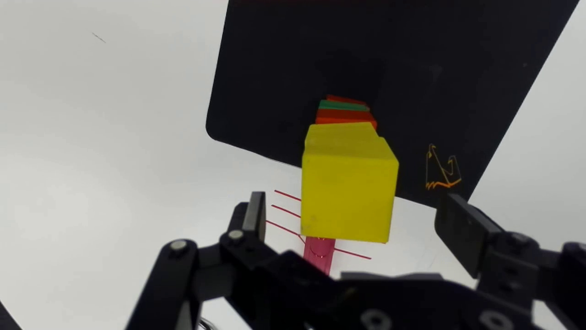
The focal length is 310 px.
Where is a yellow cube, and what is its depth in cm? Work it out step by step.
Pixel: (350, 163)
Edge pixels: (302, 176), (395, 184)
Size in the image = sqrt((395 - 302)**2 + (184 - 176)**2) = 93 px
Real size ~ 4.9 cm
Depth = focal length * real size / size in the image = 310 * 4.9 / 93 = 16.3 cm
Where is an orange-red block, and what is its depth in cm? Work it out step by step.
Pixel: (330, 116)
Edge pixels: (317, 115), (375, 120)
Size in the image = sqrt((375 - 317)**2 + (120 - 115)**2) = 58 px
Real size ~ 4.9 cm
Depth = focal length * real size / size in the image = 310 * 4.9 / 58 = 26.2 cm
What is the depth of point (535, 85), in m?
0.367
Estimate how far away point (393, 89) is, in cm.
38.6
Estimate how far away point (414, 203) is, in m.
0.435
